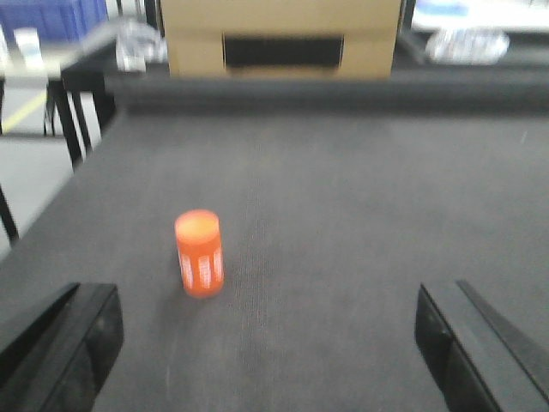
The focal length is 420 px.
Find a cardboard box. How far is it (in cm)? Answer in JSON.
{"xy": [332, 39], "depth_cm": 86.4}
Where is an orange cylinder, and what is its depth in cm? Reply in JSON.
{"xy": [197, 227], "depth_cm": 44.0}
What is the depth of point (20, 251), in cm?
53.7
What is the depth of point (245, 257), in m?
0.519
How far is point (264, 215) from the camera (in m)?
0.593
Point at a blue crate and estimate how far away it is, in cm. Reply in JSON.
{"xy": [60, 21], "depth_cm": 141.3}
